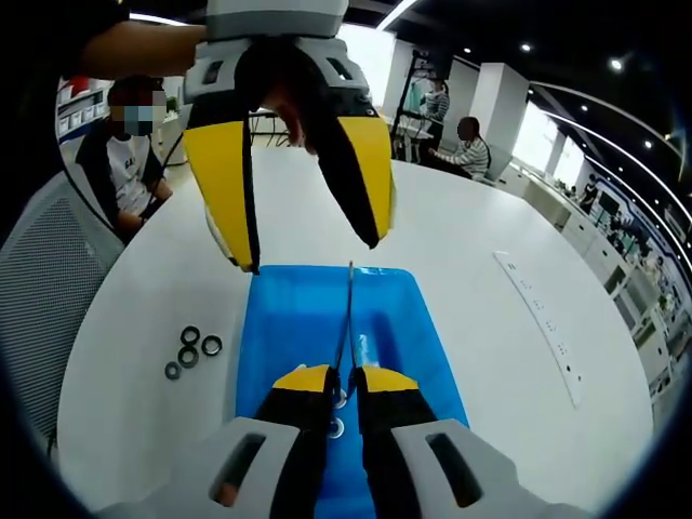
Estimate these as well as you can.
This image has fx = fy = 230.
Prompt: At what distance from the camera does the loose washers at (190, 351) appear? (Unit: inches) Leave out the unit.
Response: 5.7

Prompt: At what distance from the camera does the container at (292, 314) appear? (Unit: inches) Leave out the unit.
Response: 7.2

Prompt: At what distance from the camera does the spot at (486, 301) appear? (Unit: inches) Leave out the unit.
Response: 9.7

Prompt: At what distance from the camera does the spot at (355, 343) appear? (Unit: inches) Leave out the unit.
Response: 7.1

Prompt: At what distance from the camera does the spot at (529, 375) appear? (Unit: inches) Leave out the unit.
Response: 6.6

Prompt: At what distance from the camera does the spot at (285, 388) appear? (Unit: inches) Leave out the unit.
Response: 3.1

